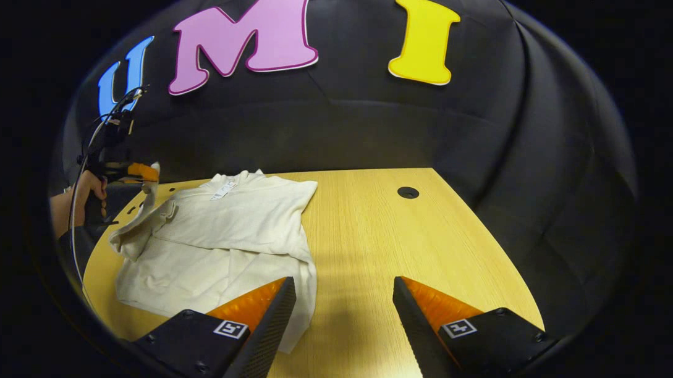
1. How far off is the cream long-sleeved garment located at 220,235 from whoever took this picture?
A: 16.5cm B: 7.7cm C: 35.5cm
C: 35.5cm
2. is the point at 417,114 closer than 90cm to the camera
A: Yes B: No
A: Yes
3. camera to the wooden table located at 388,240 distance pls
A: 35.7cm B: 64.3cm C: 19.8cm
A: 35.7cm
4. Does the point at 200,256 appear deeper in the image than the point at 366,58?
A: No B: Yes
A: No
5. The point at 447,214 farther than the point at 262,70 by?
A: 36.4cm B: 18.5cm C: 4.7cm D: 9.4cm
D: 9.4cm
